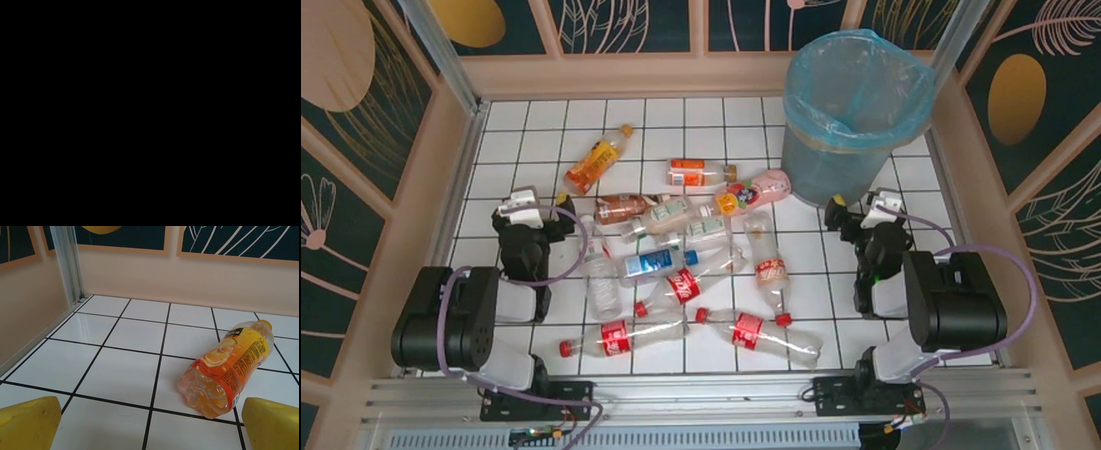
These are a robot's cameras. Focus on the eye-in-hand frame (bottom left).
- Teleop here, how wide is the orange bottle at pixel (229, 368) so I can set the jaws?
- ~5.4 cm
